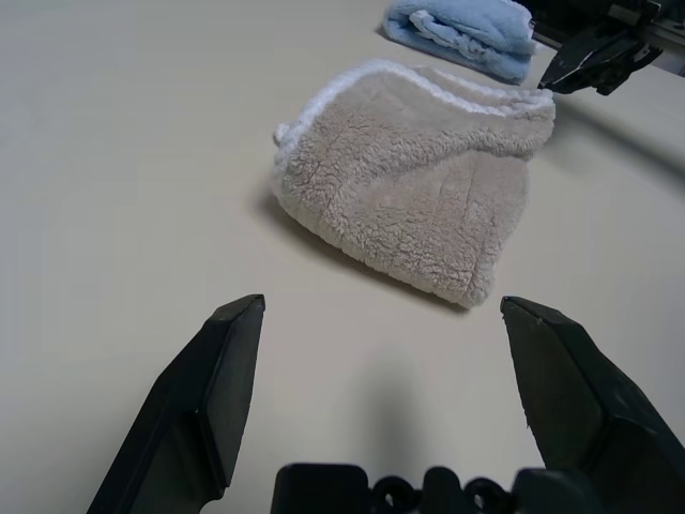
depth check: pixel (557, 171) beyond pixel (392, 376)?
A) No
B) Yes

B) Yes

What's farther from the viewpoint: pixel (500, 315) or pixel (310, 367)?
A) pixel (310, 367)
B) pixel (500, 315)

B) pixel (500, 315)

Is pixel (603, 297) more in the foreground than pixel (331, 492)?
A) Yes
B) No

B) No

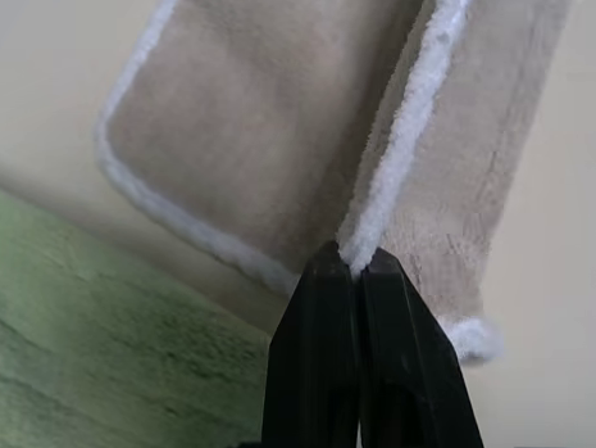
depth check: pixel (367, 393) beyond pixel (571, 425)?
A) Yes
B) No

B) No

What's farther from the viewpoint: pixel (49, 268) or pixel (226, 134)?
A) pixel (49, 268)
B) pixel (226, 134)

B) pixel (226, 134)

